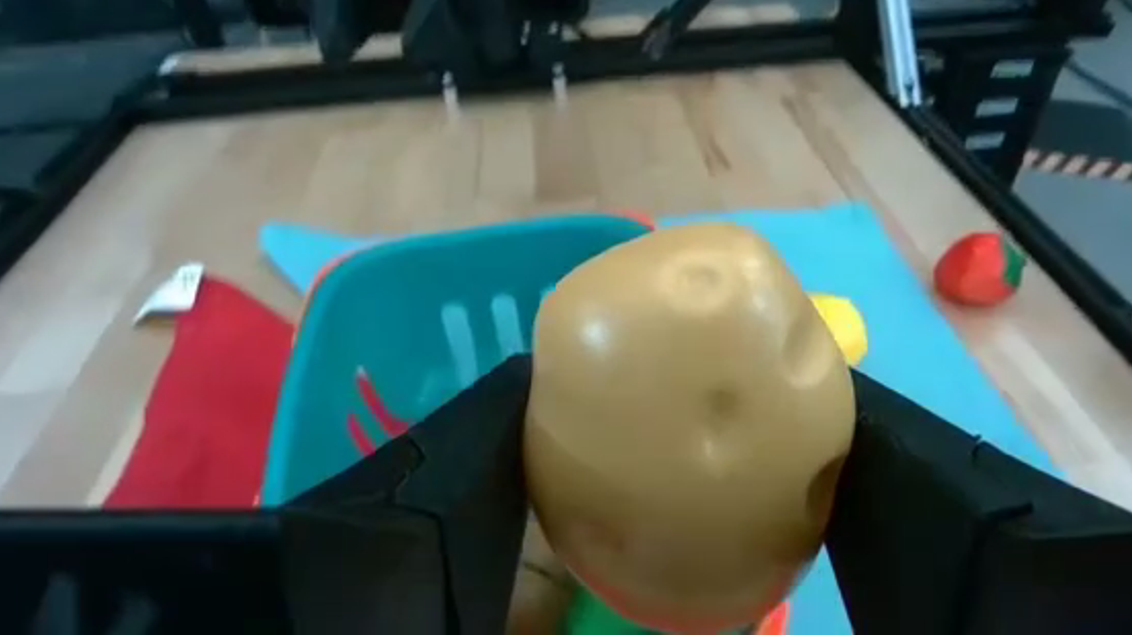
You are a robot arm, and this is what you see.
If you flipped this picture across its vertical axis, on which side of the red strawberry at x=981, y=265 would the round brown toy fruit at x=690, y=427 be: right or left? Answer: Right
To set a sponge in the same half of the image as the red strawberry at x=981, y=265, should the robot put it in the right or left half? Answer: Right
After turning the picture upside down, would the red strawberry at x=981, y=265 end up nearer the bottom edge than the round brown toy fruit at x=690, y=427? Answer: Yes
If a hand at the photo's centre retreats from the red cloth at x=191, y=470, does it go right or left? Answer: Right
If the picture loses rows of pixels from its bottom, does the round brown toy fruit at x=690, y=427 outlast the red strawberry at x=981, y=265? Answer: No
Sorting items by how far they are from the camera, farthest first, does the round brown toy fruit at x=690, y=427 come after the red strawberry at x=981, y=265? Answer: Yes
